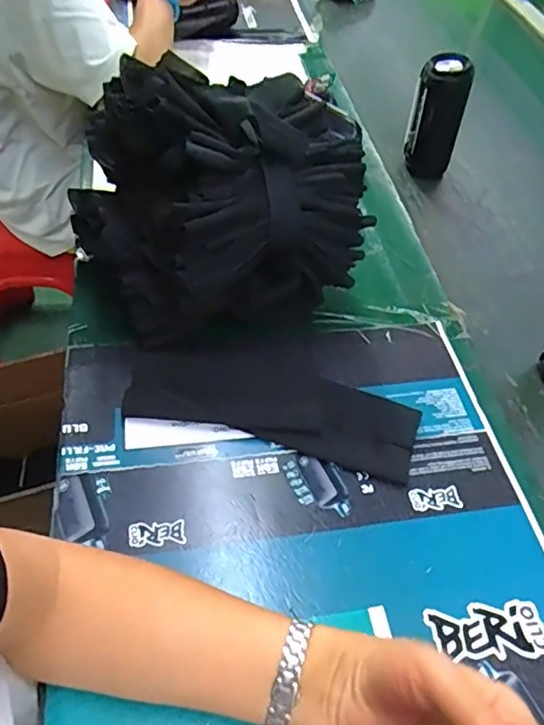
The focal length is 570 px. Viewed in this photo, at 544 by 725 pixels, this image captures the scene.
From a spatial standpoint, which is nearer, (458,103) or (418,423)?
(418,423)

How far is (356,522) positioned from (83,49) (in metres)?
0.61

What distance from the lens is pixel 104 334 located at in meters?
0.55

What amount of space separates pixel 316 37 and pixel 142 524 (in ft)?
2.77

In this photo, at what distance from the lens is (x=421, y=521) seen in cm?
45.9

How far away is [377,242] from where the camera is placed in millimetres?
670

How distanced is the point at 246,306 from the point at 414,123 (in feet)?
1.23

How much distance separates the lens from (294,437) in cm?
49.1

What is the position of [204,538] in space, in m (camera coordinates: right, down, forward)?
(-0.052, 0.135, 0.437)

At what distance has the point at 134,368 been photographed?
51.4 centimetres

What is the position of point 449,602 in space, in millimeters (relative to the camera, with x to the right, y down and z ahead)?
(130, 176, 420)

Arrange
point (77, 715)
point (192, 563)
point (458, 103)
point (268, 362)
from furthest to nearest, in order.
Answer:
point (458, 103) → point (268, 362) → point (192, 563) → point (77, 715)

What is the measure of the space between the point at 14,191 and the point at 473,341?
2.382 feet

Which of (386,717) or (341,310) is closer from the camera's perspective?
(386,717)

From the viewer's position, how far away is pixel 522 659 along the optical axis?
399 millimetres

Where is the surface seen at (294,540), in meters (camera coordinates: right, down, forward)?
(0.018, 0.137, 0.440)

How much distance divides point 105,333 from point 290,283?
7.21 inches

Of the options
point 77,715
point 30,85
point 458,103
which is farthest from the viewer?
point 30,85

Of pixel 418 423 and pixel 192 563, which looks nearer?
pixel 192 563

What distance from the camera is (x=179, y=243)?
457 mm

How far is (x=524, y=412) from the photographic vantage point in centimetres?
54.4

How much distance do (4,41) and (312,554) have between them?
0.72 meters

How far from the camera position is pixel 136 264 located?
498 mm
